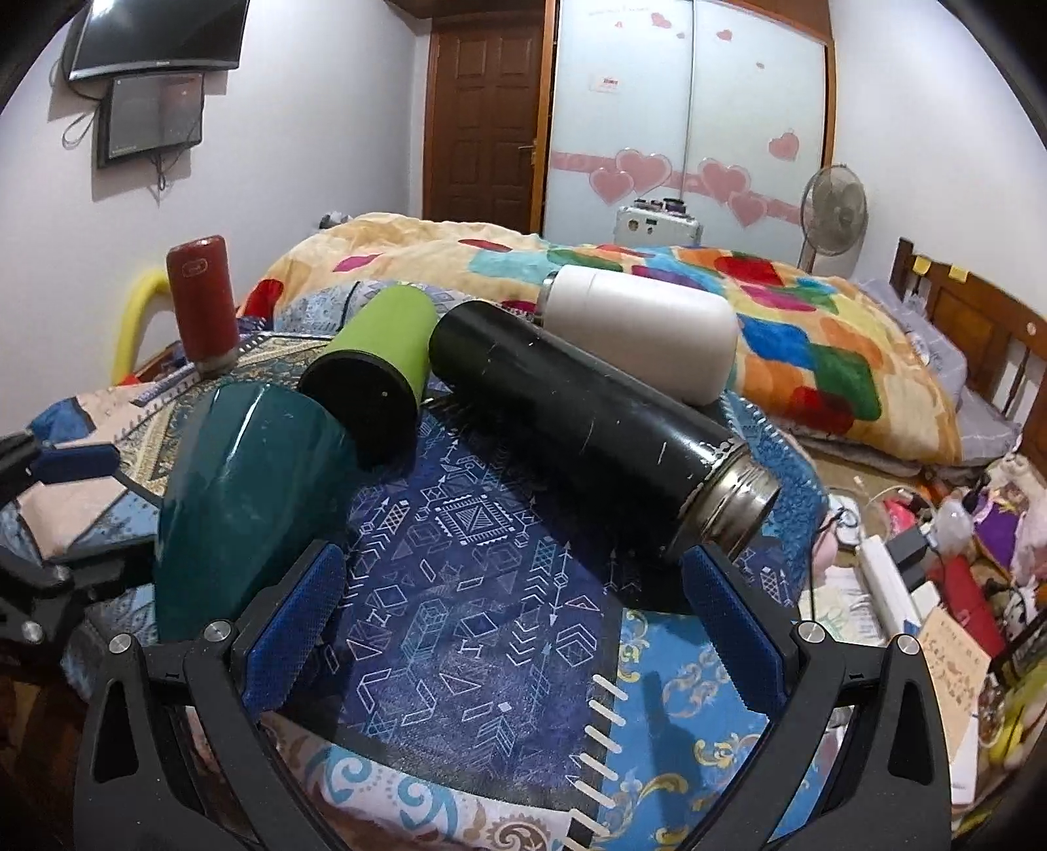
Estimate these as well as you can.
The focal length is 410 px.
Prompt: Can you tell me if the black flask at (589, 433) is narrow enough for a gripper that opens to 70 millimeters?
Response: Yes

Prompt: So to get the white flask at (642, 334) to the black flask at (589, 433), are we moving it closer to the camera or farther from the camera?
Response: Closer

